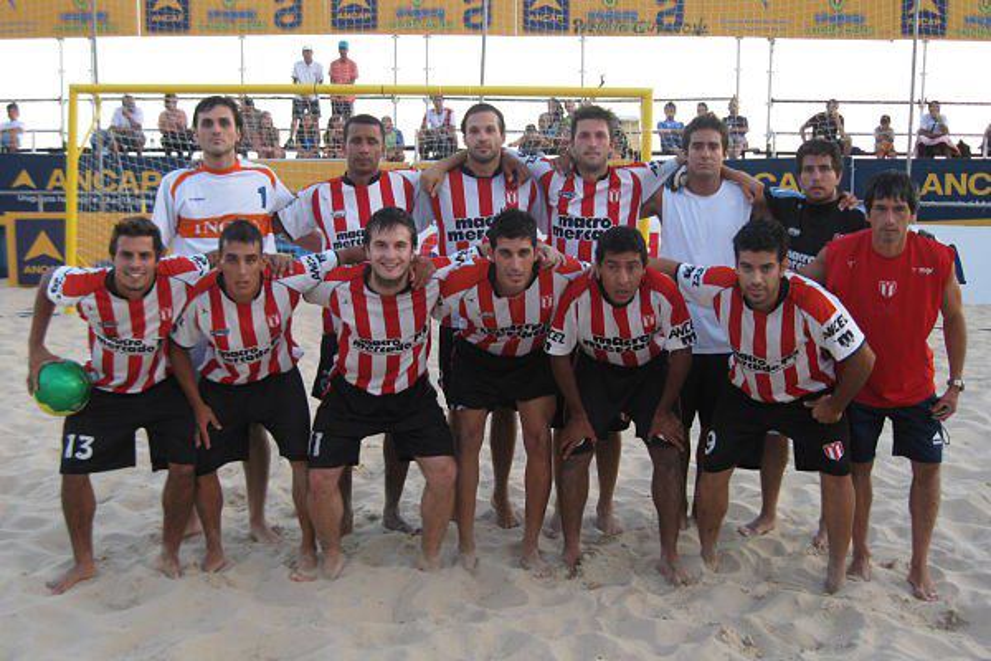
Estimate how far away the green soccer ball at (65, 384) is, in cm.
378.5
